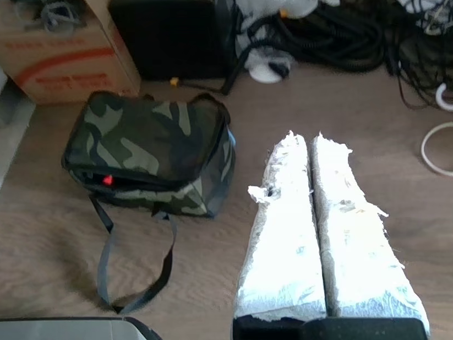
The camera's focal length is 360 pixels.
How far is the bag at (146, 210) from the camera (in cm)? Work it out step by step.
Physical span ~ 41.5 cm
Edges: (145, 304), (149, 99)
Apparent span = sqrt((149 - 145)**2 + (304 - 99)**2) = 205 px
Depth = focal length * physical span / apparent span = 360 * 41.5 / 205 = 72.9 cm
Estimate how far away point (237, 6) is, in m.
1.034
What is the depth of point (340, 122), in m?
0.917
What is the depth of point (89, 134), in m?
0.725
